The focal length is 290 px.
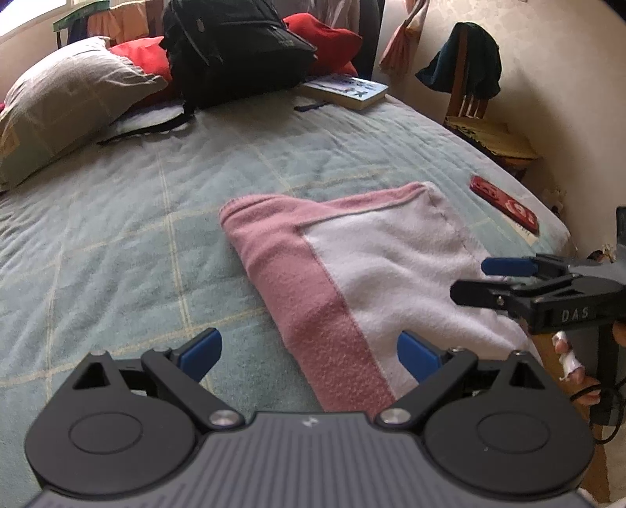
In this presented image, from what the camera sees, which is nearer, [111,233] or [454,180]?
[111,233]

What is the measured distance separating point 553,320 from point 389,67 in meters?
2.248

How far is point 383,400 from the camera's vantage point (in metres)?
0.189

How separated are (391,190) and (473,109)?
1331 millimetres

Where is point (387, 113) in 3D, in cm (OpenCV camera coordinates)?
(20.4, -39.7, 68.3)

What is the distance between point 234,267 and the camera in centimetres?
28.8

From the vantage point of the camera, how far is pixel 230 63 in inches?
18.81

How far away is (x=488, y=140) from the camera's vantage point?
1.008 m

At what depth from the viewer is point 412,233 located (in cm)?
30.1

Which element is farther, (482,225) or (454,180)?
(454,180)

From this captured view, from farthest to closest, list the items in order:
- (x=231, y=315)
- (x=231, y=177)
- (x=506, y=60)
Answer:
(x=506, y=60) > (x=231, y=177) > (x=231, y=315)

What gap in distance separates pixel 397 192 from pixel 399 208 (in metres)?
0.027

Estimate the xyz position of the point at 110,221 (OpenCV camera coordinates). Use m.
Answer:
(-0.258, -0.055, 0.311)

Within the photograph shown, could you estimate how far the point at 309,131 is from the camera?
1.693 feet

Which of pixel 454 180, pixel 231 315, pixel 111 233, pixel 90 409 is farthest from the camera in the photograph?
pixel 454 180

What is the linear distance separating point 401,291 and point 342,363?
86 mm

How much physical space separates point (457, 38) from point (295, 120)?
0.996m

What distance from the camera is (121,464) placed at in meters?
0.038

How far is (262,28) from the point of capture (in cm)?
50.3

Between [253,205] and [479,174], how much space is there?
50.8cm

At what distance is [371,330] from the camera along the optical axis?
0.709 ft

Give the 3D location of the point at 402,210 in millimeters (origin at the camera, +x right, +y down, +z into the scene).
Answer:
(105, -61, 320)

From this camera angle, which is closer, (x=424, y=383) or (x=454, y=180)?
(x=424, y=383)
